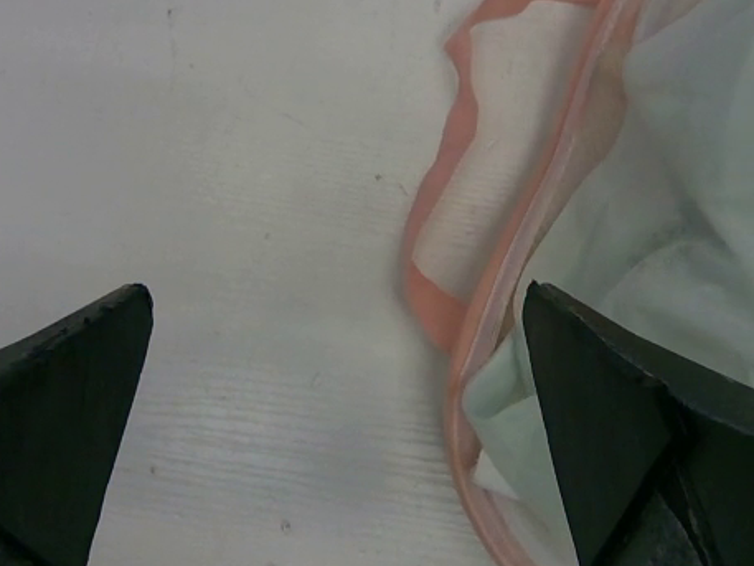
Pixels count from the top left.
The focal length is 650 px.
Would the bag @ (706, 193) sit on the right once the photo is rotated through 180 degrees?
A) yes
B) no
B) no
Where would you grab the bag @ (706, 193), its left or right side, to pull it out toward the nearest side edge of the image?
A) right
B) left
A) right
